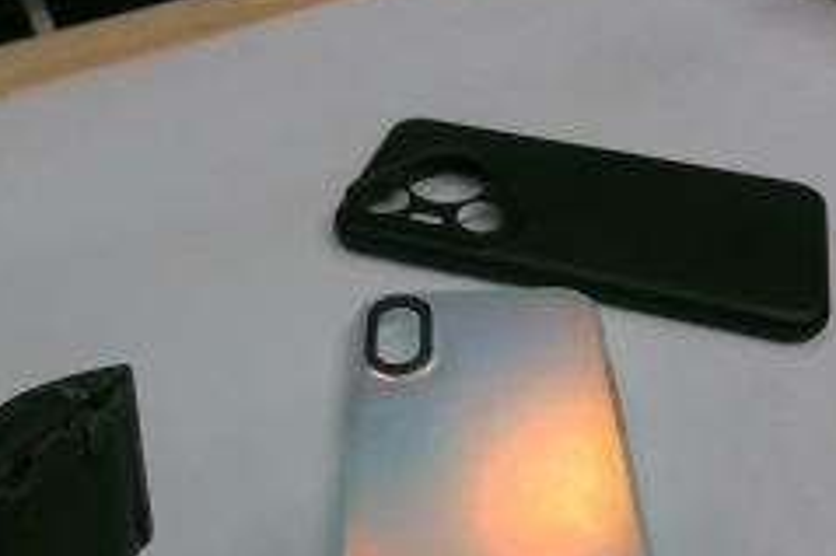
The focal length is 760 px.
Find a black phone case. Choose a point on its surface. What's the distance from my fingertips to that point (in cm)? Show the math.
Where the fingertips would meet: at (512, 421), depth ≈ 11.4 cm
Black phone case: at (599, 218), depth ≈ 26.1 cm
Ahead = object depth − fingertip depth = 26.1 − 11.4 = 14.7 cm
Right of the fingertips ≈ 4.3 cm
Down from the fingertips ≈ -6.0 cm
Straight-line distance = √(ahead² + right² + down²) = √(14.7² + 4.3² + (-6.0)²) = 16.4 cm
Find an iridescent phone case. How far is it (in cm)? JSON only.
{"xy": [501, 547], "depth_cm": 18.0}
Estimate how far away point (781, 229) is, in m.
0.258
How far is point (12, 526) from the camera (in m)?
0.066
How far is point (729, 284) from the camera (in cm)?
24.0
